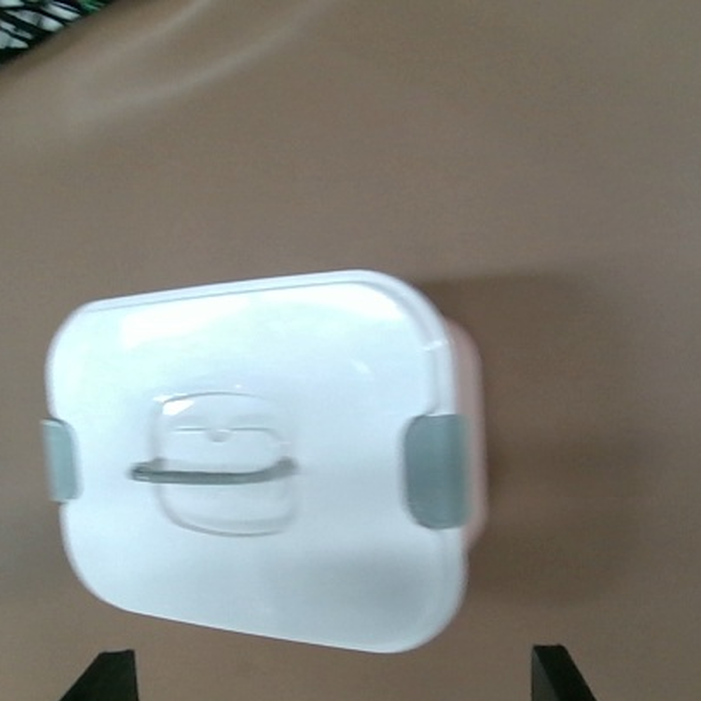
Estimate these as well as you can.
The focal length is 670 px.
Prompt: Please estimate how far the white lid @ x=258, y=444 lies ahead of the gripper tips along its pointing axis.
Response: Approx. 28.0 centimetres.

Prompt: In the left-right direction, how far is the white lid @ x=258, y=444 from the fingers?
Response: Probably 6.6 centimetres left.

